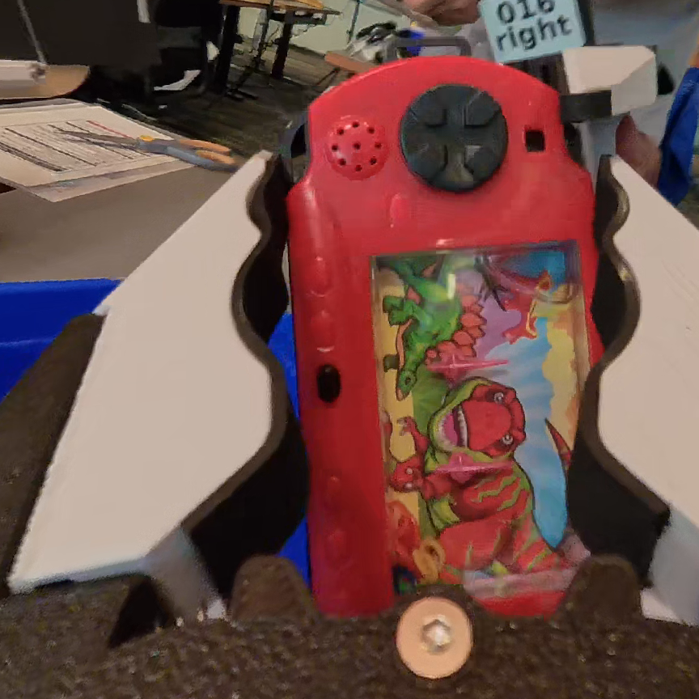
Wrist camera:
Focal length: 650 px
* **depth excess of the black cross button near 453,137 over the surface at 688,655 (millimeters):** 67
* **depth excess of the surface at 385,205 over the surface at 244,552 (millimeters):** 49
* **depth excess of the surface at 361,290 over the surface at 488,647 (millimeters):** 74
* **depth excess of the surface at 565,25 over the surface at 222,358 (millimeters):** 152
* **dist the black cross button near 453,137 to the surface at 488,647 (millimeters):** 92
* **distance between the surface at 385,205 and the surface at 222,358 (millimeters):** 54
